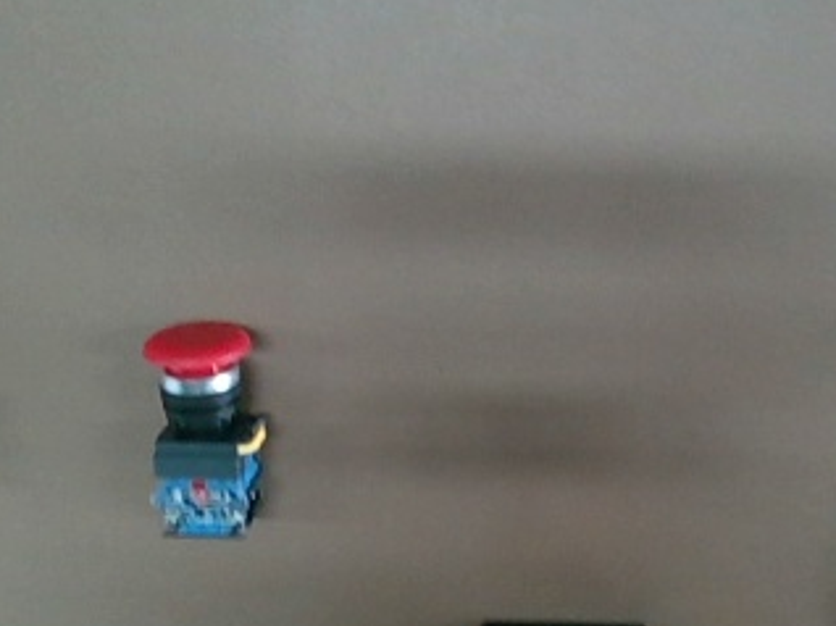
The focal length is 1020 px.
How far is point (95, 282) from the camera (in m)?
0.39
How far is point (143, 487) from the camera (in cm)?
41.5
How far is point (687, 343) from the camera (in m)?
0.39
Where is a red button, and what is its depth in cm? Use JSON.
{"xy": [201, 348], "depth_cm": 37.2}
